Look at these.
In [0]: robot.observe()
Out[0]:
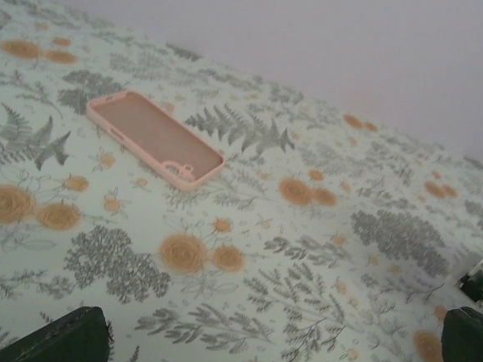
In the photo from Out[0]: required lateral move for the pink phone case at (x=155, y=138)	Left
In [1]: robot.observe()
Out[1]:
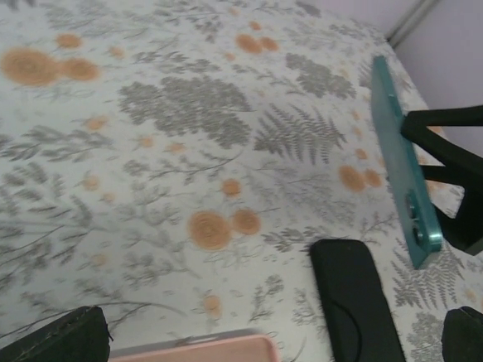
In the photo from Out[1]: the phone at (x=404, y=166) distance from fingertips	16.5 cm
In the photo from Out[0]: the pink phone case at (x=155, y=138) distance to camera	39.6 cm
